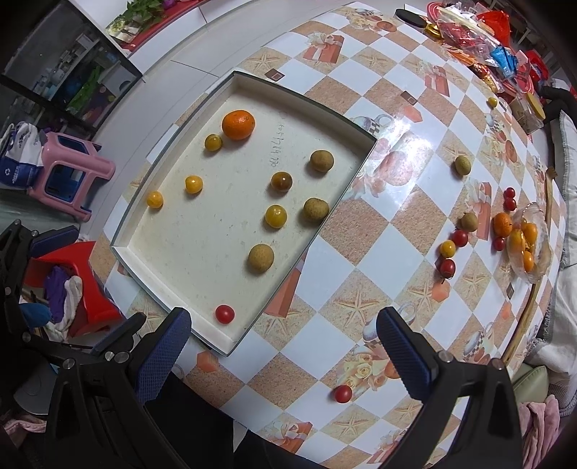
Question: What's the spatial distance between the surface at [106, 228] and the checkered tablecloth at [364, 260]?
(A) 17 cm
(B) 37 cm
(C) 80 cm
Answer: (B) 37 cm

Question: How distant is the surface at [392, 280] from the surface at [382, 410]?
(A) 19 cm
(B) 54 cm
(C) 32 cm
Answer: (A) 19 cm

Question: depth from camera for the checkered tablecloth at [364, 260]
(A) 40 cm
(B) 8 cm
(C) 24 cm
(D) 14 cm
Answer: (C) 24 cm

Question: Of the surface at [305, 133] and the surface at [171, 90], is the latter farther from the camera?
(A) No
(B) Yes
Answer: (B) Yes

